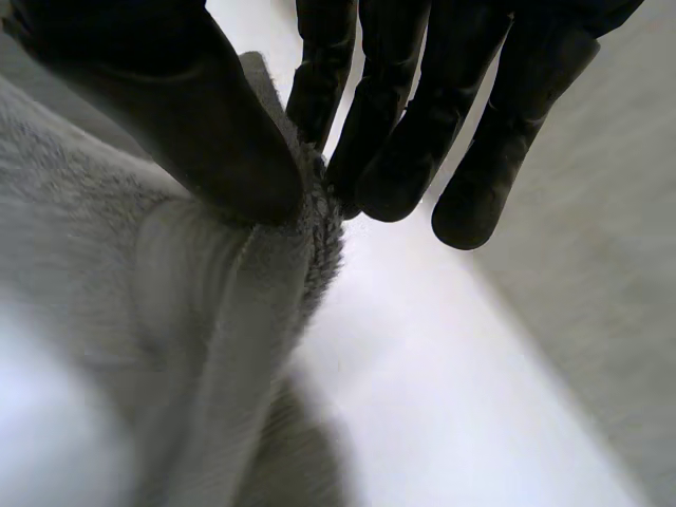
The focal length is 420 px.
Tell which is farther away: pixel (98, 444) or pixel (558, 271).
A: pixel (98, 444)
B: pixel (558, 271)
B: pixel (558, 271)
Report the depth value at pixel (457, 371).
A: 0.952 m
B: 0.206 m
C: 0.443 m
C: 0.443 m
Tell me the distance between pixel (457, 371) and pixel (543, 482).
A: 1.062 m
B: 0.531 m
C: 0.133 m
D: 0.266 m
C: 0.133 m
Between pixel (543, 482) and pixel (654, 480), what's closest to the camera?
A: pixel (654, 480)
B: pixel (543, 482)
B: pixel (543, 482)
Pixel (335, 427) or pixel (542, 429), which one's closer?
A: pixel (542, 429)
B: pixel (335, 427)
B: pixel (335, 427)
